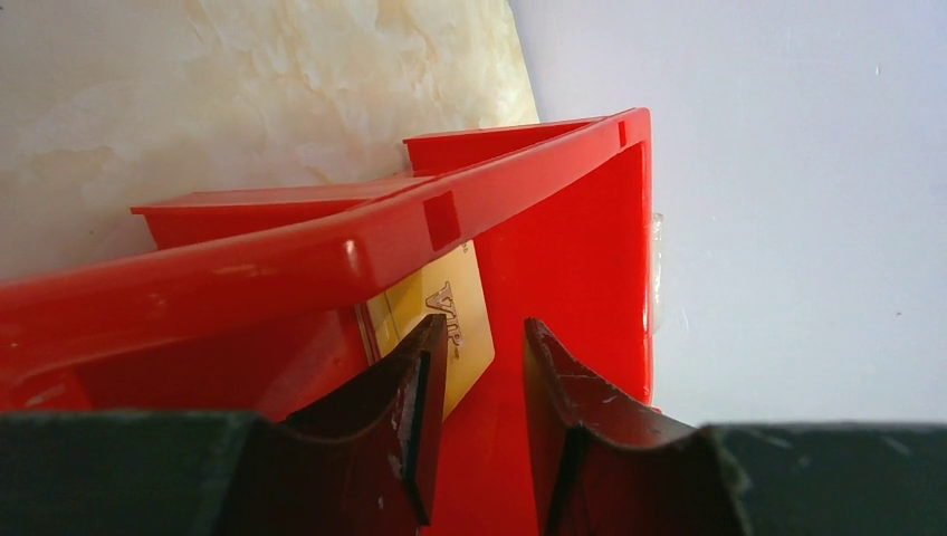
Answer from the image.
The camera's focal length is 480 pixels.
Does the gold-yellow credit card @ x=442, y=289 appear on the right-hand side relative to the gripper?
no
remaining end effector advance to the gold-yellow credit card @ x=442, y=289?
3.0 cm
